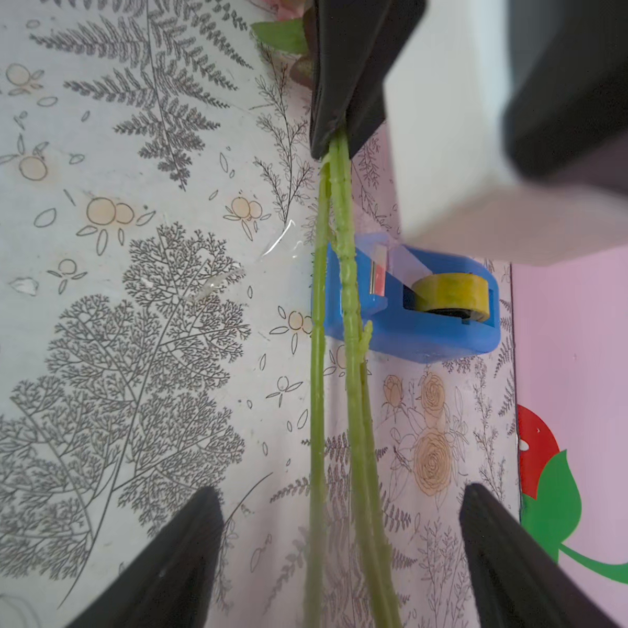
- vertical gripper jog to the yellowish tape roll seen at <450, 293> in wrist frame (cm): 0.9 up
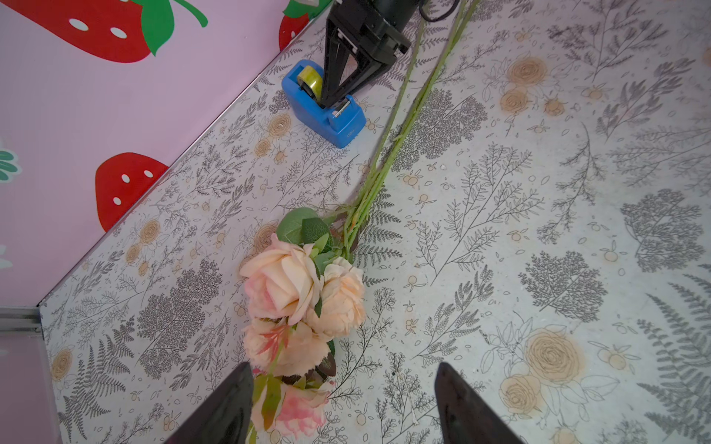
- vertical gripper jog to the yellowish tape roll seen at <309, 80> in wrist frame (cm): 10.3 up
